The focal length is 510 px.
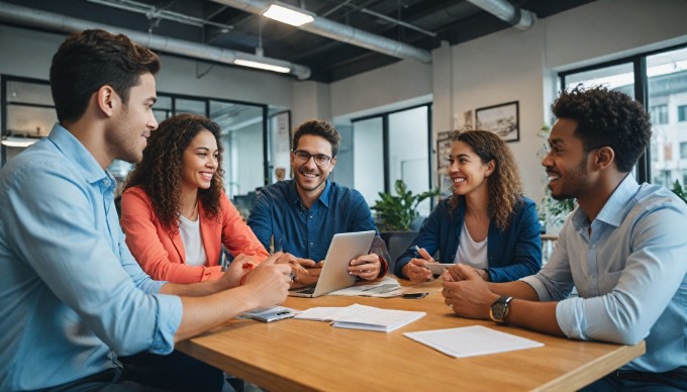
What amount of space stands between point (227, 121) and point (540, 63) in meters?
5.95

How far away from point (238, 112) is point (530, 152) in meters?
5.64

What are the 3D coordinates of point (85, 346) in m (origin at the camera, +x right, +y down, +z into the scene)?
(-0.64, 0.37, 1.25)

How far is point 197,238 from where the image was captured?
225 cm

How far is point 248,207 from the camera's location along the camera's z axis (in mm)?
6887

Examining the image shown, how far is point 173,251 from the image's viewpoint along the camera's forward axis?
2084 mm

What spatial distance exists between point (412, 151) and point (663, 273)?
7.45 m

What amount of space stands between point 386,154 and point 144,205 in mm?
6937

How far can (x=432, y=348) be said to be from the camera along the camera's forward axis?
3.73ft

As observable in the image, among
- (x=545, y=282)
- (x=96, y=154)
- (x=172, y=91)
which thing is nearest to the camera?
(x=96, y=154)

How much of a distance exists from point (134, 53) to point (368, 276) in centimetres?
125

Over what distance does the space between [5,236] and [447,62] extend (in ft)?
21.9

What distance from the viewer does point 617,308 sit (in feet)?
3.90

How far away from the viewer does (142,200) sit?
6.96 feet

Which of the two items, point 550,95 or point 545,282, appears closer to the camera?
point 545,282

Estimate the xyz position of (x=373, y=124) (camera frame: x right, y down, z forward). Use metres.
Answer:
(0.55, -1.31, 9.34)

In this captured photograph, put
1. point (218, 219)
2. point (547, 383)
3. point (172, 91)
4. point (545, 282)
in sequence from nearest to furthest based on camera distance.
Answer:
point (547, 383) < point (545, 282) < point (218, 219) < point (172, 91)

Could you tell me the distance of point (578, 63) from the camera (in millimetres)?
5785

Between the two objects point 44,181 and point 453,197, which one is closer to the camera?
point 44,181

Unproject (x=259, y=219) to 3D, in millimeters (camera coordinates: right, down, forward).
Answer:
(-453, 128, 2725)

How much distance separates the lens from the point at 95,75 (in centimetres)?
131

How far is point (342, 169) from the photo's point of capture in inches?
382

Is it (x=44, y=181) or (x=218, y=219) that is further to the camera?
(x=218, y=219)
